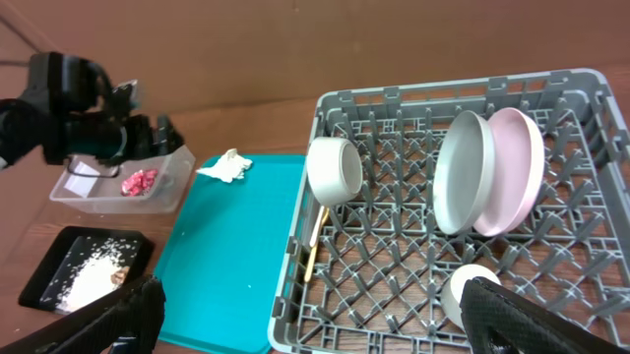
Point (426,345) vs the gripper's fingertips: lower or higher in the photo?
In the photo, point (426,345) appears lower than the gripper's fingertips.
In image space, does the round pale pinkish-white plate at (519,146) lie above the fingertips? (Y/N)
Y.
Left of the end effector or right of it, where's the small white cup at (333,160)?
The small white cup at (333,160)? right.
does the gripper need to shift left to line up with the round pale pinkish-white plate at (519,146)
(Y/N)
N.
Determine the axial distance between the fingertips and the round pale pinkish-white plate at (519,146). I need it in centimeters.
Roughly 32.7 cm ahead of the tips.
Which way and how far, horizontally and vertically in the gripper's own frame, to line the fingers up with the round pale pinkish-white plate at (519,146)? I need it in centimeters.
Go 27.0 cm to the right and 6.7 cm down.
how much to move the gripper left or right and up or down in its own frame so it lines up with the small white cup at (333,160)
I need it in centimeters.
Aligning the claw with the small white cup at (333,160) in the gripper's frame takes 2.8 cm to the right and 10.6 cm down.
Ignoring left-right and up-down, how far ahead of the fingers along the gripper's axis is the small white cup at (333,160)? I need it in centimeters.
The small white cup at (333,160): 37.0 cm.
